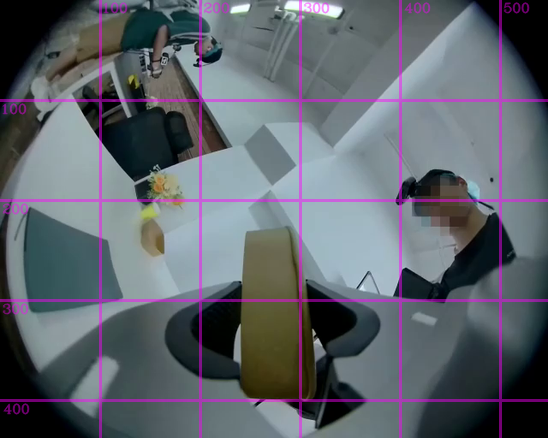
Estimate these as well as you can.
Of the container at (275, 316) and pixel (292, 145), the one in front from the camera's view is the container at (275, 316).
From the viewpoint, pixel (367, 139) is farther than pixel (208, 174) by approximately fifty-two centimetres.
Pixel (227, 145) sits ninety-five centimetres from the camera.
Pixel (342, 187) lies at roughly one hundred fifteen centimetres from the camera.
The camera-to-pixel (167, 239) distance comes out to fifty-nine centimetres.
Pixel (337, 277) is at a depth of eighty-four centimetres.
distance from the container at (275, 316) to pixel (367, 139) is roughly one hundred ninety-two centimetres
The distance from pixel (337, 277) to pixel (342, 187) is eighty-one centimetres.
